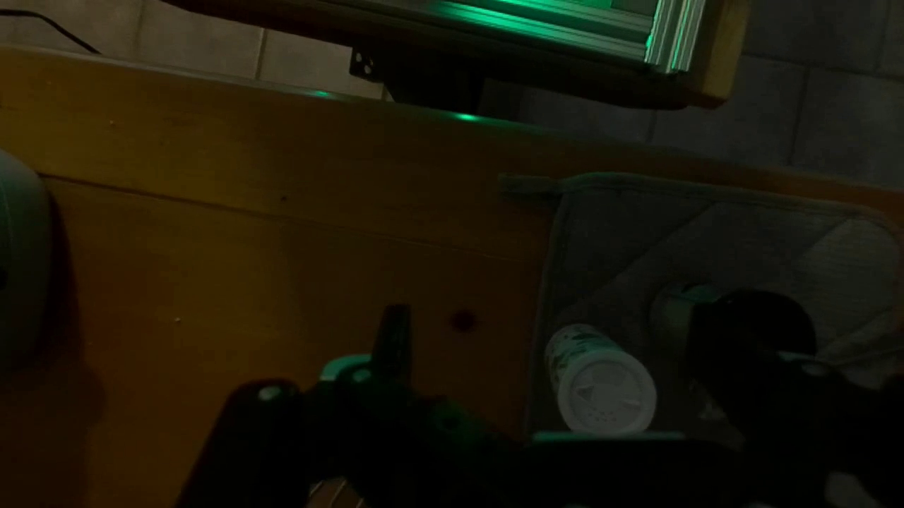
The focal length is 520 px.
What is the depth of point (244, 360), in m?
0.334
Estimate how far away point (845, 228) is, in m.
0.297
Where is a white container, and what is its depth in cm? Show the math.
Pixel: (604, 389)
Edge pixels: (554, 393), (644, 367)
Apparent span = sqrt((644 - 554)^2 + (393 - 367)^2) = 94 px
Actual span ≈ 4.0 cm
Distance from the camera = focal length * actual span / apparent span = 520 * 4.0 / 94 = 22.1 cm
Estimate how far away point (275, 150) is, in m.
0.331
